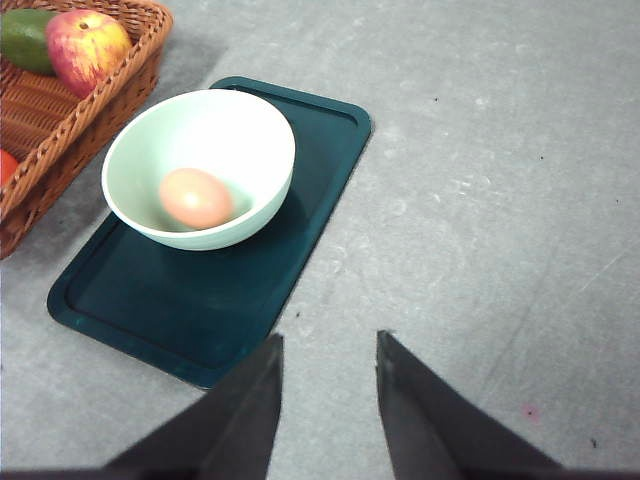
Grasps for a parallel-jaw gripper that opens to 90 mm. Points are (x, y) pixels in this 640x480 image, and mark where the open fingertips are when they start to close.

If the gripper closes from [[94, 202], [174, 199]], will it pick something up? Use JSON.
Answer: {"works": true}

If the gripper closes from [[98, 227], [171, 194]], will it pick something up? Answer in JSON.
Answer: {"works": true}

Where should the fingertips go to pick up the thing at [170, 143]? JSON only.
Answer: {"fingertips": [[207, 189], [307, 149]]}

